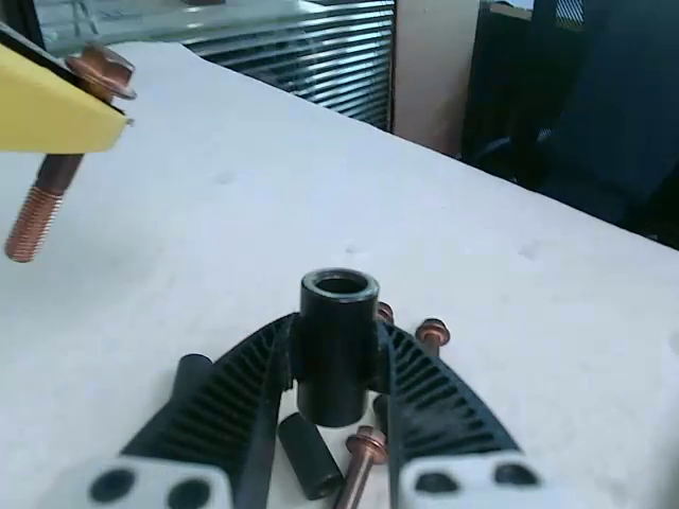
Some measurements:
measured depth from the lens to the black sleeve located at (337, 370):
12.2 centimeters
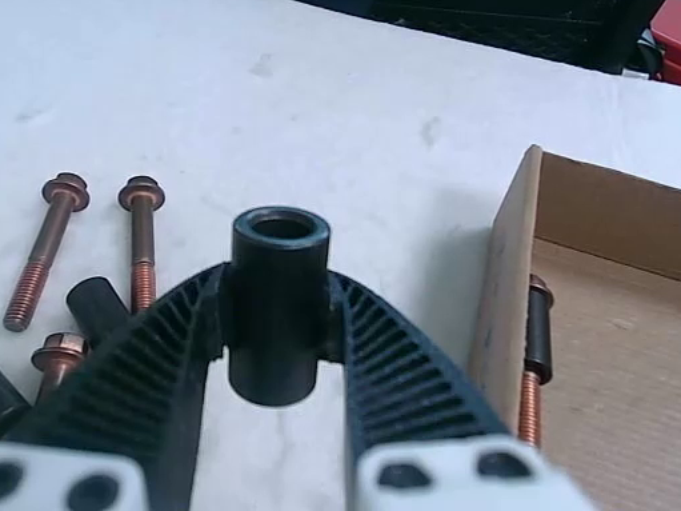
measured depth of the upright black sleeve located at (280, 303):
11.8 centimeters
